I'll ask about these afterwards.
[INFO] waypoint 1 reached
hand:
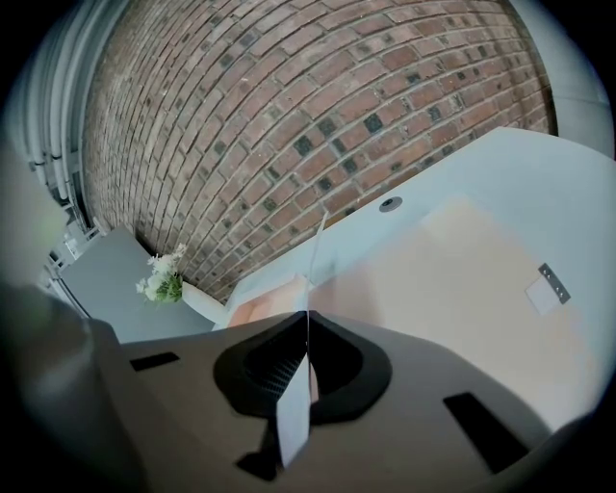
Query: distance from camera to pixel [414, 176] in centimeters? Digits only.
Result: 32.4
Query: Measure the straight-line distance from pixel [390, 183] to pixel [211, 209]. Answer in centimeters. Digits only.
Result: 60.5
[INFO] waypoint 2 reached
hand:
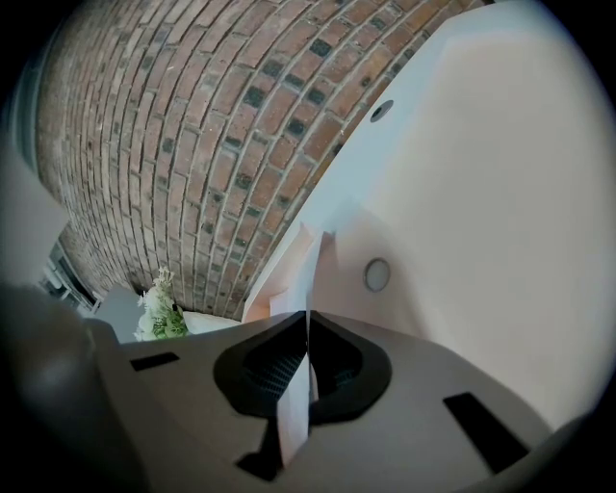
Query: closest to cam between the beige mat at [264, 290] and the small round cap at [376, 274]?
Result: small round cap
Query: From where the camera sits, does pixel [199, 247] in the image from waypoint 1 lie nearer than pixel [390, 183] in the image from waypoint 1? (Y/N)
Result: N
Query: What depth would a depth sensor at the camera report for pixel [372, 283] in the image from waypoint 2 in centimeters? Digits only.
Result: 11.6
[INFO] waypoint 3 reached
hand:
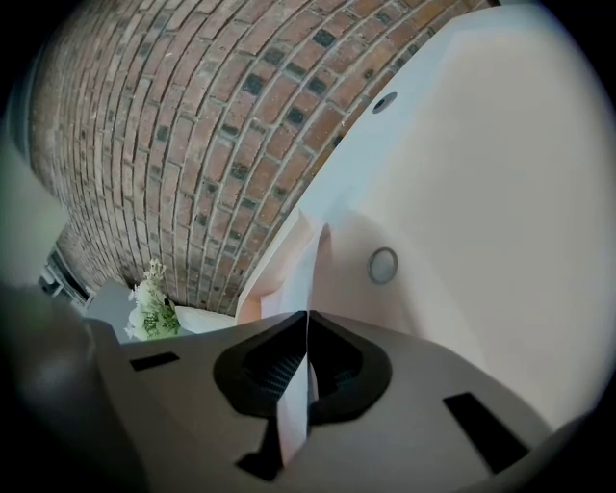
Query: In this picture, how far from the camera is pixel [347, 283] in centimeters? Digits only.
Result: 13.3
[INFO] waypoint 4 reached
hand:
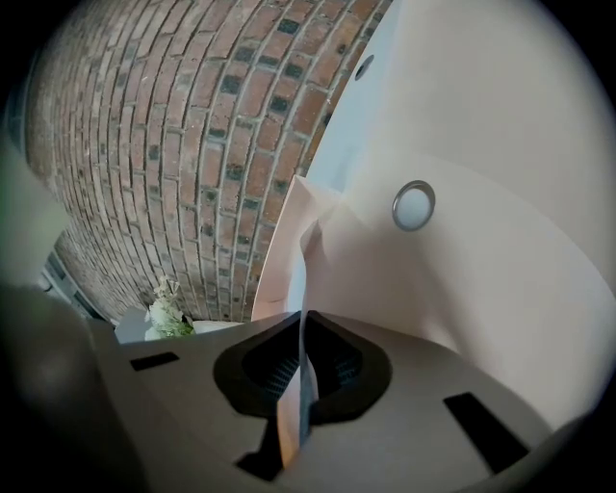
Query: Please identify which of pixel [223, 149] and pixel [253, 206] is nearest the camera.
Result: pixel [223, 149]
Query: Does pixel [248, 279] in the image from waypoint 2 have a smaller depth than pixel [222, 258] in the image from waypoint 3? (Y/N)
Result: N
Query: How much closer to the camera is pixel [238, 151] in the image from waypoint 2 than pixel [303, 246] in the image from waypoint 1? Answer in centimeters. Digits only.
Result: 18.3
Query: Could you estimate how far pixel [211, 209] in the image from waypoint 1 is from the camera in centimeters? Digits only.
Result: 47.7
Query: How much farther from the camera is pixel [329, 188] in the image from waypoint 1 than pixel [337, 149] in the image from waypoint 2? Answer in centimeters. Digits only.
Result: 7.9
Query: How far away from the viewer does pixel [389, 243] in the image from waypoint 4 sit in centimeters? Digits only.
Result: 8.5
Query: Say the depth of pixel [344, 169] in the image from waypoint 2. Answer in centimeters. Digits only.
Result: 25.3
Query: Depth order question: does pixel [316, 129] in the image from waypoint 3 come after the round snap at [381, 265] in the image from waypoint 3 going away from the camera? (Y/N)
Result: Y
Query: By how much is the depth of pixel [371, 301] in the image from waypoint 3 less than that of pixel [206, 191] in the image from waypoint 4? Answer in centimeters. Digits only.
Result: 21.9
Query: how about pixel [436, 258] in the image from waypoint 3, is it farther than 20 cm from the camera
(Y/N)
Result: N
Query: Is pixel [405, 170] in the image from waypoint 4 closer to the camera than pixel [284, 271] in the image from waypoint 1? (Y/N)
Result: Y
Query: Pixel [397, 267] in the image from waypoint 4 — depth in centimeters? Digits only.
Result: 7.6
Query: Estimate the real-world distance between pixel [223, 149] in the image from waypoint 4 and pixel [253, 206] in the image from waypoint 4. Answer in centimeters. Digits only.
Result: 15.9
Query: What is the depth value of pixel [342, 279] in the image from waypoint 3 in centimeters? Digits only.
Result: 14.4
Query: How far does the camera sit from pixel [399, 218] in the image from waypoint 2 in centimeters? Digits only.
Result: 11.5
